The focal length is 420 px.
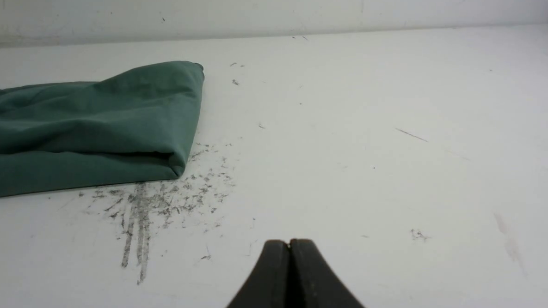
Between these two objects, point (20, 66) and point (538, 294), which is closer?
point (538, 294)

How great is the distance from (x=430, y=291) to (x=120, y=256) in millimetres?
183

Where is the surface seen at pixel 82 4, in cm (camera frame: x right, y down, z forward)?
(-27.9, -21.8, 61.7)

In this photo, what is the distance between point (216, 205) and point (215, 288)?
0.073 metres

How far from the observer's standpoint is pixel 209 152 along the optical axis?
0.356 m

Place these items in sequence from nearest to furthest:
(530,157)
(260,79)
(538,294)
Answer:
(538,294) < (530,157) < (260,79)

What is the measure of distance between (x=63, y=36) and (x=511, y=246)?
651mm

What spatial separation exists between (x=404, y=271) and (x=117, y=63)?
47.2 centimetres

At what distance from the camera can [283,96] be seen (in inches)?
17.43

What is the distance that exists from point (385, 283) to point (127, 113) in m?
0.237

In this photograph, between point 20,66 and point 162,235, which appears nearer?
point 162,235

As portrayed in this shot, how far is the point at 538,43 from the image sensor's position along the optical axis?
546 mm

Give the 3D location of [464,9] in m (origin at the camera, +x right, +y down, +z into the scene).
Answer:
(0.275, -0.208, 0.609)

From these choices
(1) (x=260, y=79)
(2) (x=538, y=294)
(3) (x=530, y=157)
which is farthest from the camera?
(1) (x=260, y=79)

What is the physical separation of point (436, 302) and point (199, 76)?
307mm

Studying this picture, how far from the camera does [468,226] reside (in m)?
0.266

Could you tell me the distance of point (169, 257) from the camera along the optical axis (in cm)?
25.5

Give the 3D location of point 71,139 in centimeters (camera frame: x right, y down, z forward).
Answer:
(-15.5, -1.1, 32.5)

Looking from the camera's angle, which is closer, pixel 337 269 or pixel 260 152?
pixel 337 269

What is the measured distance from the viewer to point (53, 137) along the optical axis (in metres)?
0.327

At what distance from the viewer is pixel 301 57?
1.780ft

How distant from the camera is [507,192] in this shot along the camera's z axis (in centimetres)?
29.4

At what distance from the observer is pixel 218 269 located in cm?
24.4
